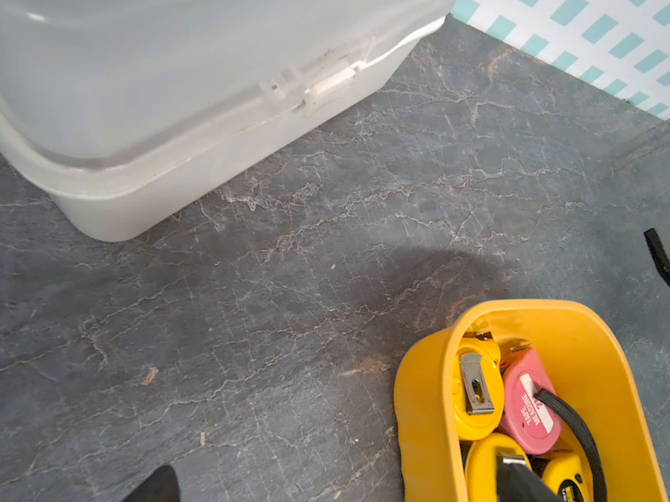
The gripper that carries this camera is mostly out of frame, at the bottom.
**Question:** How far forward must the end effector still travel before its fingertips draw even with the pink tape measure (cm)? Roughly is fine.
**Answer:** 12 centimeters

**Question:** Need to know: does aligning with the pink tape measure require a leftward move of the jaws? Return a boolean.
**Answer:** False

